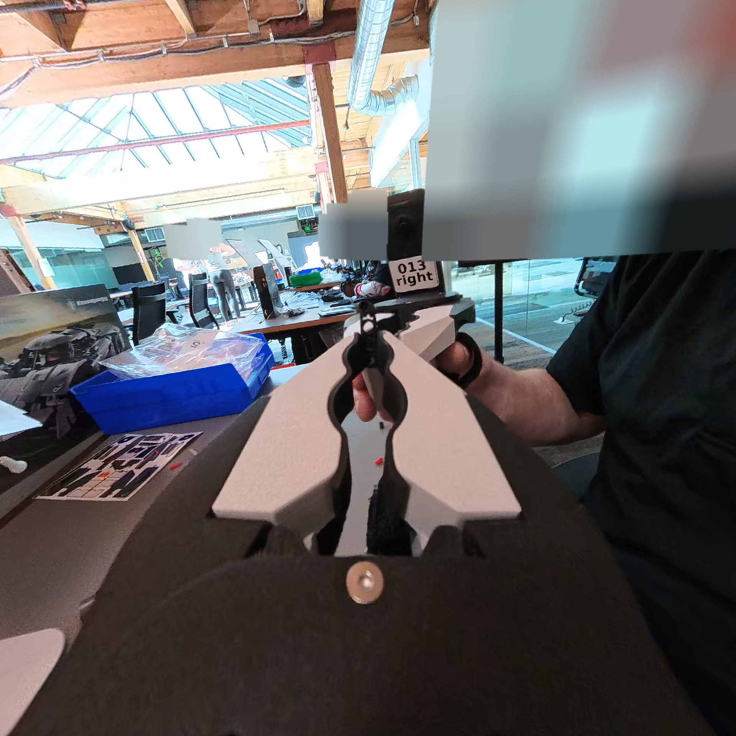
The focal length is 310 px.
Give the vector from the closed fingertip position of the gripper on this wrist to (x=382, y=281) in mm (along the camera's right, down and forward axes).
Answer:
(92, -538, 1818)

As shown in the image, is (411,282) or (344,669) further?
(411,282)

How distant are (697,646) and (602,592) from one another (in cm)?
29.4

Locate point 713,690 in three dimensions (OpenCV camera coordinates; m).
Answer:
(0.231, 0.215, 0.206)

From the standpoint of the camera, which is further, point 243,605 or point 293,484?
point 293,484

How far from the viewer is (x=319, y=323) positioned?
5.793 feet

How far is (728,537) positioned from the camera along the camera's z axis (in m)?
0.213

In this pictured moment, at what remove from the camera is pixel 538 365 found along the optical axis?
7.613 feet

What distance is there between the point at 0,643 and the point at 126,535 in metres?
0.102

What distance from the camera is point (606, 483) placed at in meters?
0.314

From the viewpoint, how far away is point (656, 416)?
26.3 centimetres

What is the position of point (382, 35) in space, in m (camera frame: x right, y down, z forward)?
(0.124, -2.856, 2.655)

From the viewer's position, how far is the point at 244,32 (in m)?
3.170

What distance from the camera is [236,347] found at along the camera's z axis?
66.8 cm

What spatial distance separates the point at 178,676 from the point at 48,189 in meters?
7.483

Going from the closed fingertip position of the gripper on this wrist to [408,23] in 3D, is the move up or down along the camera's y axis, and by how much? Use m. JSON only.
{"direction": "up", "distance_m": 3.700}

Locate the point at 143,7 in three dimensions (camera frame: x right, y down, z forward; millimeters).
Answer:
(-2179, -3491, 2993)

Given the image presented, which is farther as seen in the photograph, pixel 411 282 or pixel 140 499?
pixel 140 499

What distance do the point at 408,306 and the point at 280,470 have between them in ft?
0.609

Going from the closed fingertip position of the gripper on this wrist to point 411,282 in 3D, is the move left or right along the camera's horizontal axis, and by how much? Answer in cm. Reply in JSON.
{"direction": "right", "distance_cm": 3.9}

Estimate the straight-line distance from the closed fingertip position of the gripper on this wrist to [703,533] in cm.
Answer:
29.0

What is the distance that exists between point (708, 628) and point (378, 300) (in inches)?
77.28

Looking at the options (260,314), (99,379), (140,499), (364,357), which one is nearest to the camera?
(364,357)

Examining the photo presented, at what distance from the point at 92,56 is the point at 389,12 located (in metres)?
2.978

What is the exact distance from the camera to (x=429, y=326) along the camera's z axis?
16.8 centimetres

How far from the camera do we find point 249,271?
191.2 cm

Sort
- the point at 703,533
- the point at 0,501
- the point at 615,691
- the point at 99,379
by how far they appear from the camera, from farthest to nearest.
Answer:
the point at 99,379, the point at 0,501, the point at 703,533, the point at 615,691
